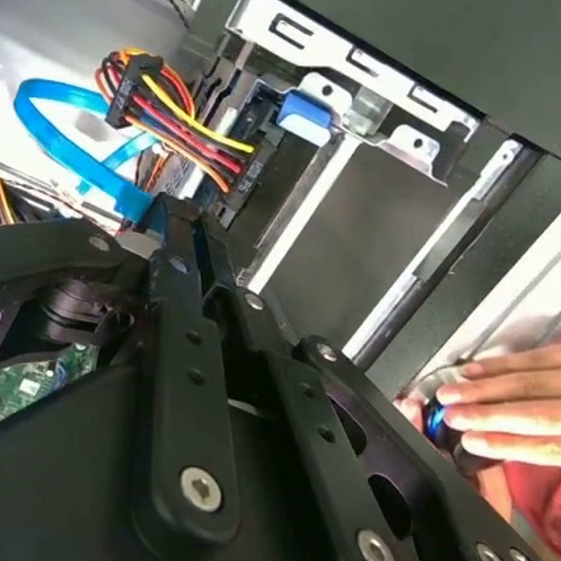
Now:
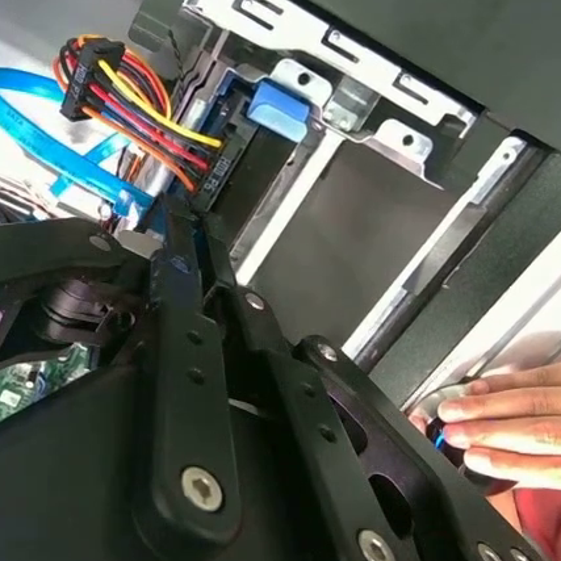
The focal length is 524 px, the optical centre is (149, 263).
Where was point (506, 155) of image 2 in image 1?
[505, 156]
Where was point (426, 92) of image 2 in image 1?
[436, 102]
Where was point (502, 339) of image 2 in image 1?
[495, 322]
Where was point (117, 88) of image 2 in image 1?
[158, 98]
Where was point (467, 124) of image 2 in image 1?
[471, 129]
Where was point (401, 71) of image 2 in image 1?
[414, 84]
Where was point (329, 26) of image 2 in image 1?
[353, 46]
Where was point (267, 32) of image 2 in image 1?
[298, 51]
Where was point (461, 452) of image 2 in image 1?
[459, 434]
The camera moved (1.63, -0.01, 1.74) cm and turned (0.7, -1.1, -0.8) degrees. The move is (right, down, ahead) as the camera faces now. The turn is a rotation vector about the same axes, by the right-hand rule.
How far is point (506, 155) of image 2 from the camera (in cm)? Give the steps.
Match in image 1: (505, 156)
Lens distortion: small
Without the rotation = (505, 156) rotated by (-0.7, 1.1, 0.8) degrees = (520, 166)
Parallax in x = 520 - 506 = 14 px
Pixels from centre = 520 - 149 = 371 px
Depth = (focal length · move right - pixels from centre · move ahead) / parallax = (524 · 1.63 - 371 · 1.74) / 14 = (854.12 - 645.54) / 14 = 208.58 / 14 = 14.9 cm
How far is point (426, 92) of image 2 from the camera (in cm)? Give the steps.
Match in image 1: (436, 102)
Lens distortion: small
Without the rotation = (436, 102) rotated by (-0.7, 1.1, 0.8) degrees = (450, 111)
Parallax in x = 450 - 426 = 24 px
Pixels from centre = 450 - 149 = 301 px
Depth = (focal length · move right - pixels from centre · move ahead) / parallax = (524 · 1.63 - 301 · 1.74) / 24 = (854.12 - 523.74) / 24 = 330.38 / 24 = 13.8 cm
